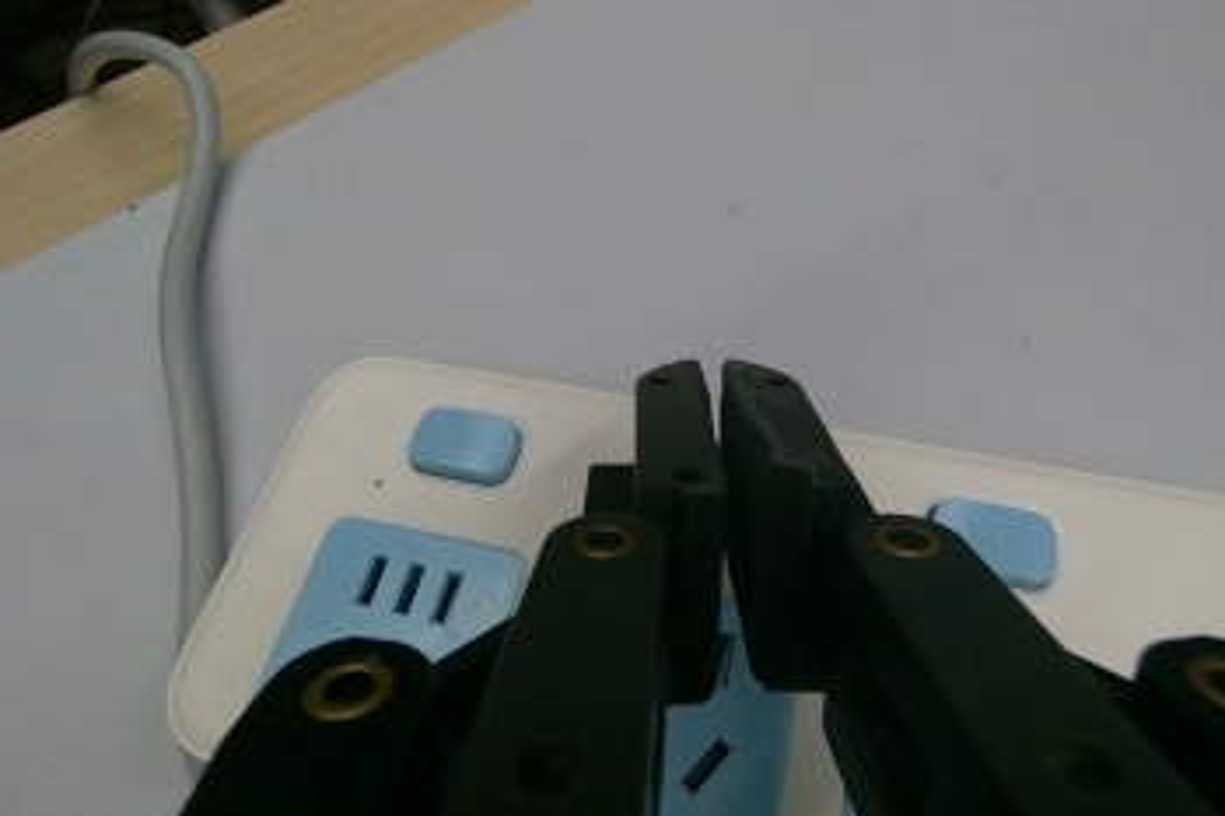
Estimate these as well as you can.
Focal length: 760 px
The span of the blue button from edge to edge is 0.012 metres.
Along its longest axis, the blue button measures 0.018 metres.
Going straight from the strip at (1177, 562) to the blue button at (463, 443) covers 0.111 metres.
